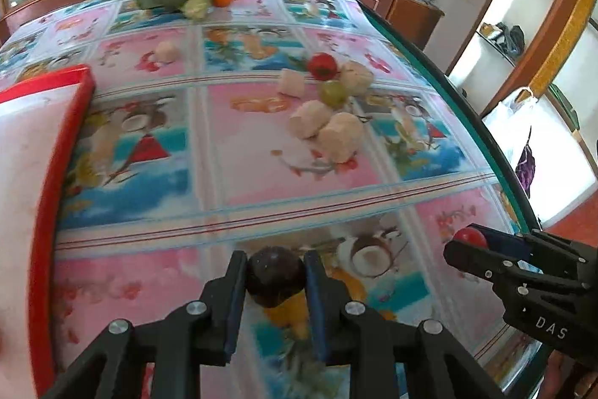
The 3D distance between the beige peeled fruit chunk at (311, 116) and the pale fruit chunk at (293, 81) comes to 4.7 centimeters.
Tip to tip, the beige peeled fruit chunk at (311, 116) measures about 3.5 centimeters.
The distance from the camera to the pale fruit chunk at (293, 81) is 21.3 centimeters.
